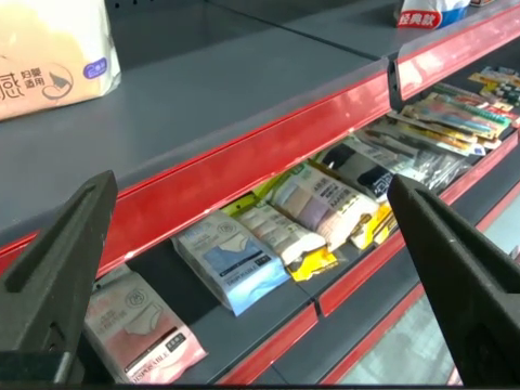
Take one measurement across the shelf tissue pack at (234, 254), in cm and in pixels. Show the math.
True size ~ 12.7 cm
Opposite edges: (203, 282), (255, 237)
Size in pixels = sqrt((255 - 203)**2 + (282 - 237)**2) = 69 px
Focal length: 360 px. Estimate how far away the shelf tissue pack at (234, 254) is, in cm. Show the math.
Depth = focal length * true size / size in pixels = 360 * 12.7 / 69 = 66.3 cm
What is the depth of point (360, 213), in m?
0.685
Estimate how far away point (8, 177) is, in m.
0.222
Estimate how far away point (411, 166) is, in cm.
81.1
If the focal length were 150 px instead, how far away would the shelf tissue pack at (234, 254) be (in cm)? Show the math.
Depth = focal length * true size / size in pixels = 150 * 12.7 / 69 = 27.6 cm
